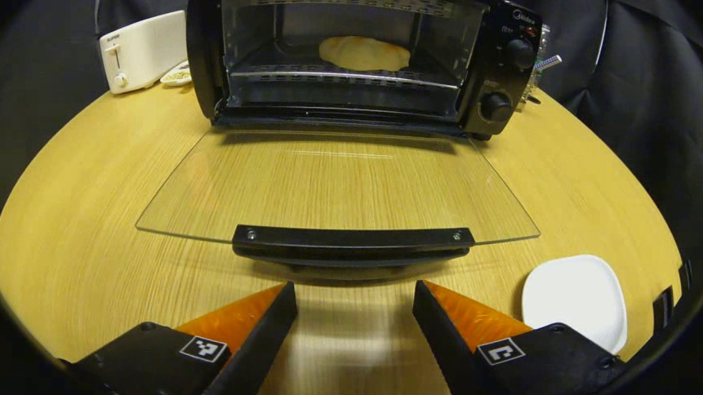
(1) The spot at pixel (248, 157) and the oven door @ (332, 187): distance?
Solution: 0.088 meters.
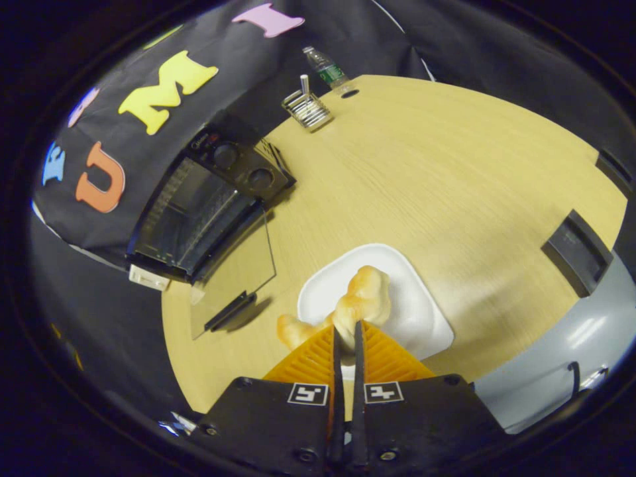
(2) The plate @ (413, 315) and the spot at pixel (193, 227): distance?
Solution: 0.461 meters.
